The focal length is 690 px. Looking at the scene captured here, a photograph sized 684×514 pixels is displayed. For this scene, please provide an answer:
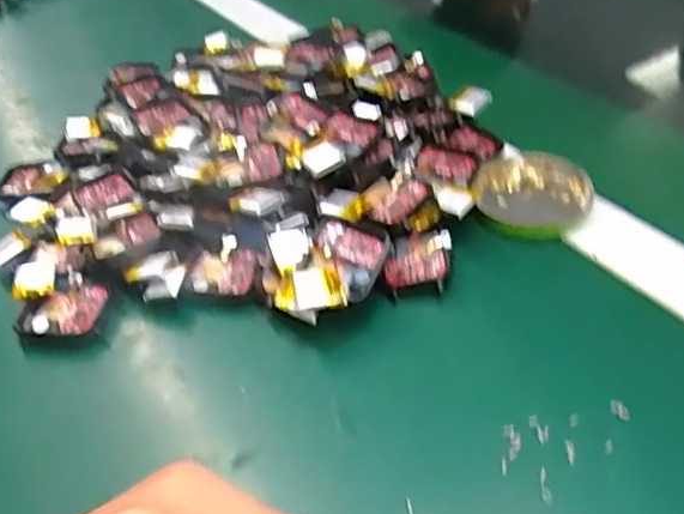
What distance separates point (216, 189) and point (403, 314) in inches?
4.78

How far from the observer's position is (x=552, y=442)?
0.893 feet

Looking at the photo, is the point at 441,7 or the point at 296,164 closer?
the point at 296,164

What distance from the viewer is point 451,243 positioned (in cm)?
35.2

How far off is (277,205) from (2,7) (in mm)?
529

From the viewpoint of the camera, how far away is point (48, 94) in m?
0.72

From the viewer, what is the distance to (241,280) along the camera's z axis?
1.149ft

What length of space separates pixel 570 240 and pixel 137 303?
0.23 meters

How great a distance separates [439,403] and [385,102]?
201 millimetres

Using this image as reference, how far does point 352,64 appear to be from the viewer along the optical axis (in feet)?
1.44

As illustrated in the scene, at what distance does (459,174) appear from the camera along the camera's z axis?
1.266 ft

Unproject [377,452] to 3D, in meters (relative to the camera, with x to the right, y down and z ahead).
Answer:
(0.014, 0.077, 0.274)

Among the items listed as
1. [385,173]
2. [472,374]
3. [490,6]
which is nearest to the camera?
[472,374]

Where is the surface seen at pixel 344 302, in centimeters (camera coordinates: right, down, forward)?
(0.1, 2.0, 31.1)

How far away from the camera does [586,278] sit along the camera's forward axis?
0.34m

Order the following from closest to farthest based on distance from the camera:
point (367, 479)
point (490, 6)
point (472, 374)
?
point (367, 479)
point (472, 374)
point (490, 6)

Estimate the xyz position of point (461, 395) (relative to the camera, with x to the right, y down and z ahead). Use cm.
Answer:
(5.0, 5.8, 28.9)

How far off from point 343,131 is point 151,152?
0.11 m

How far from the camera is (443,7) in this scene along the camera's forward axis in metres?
1.51

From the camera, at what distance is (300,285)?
31.7cm

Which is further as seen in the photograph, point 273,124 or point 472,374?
point 273,124

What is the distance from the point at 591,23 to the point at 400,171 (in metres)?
1.14

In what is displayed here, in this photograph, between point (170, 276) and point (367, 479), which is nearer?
point (367, 479)
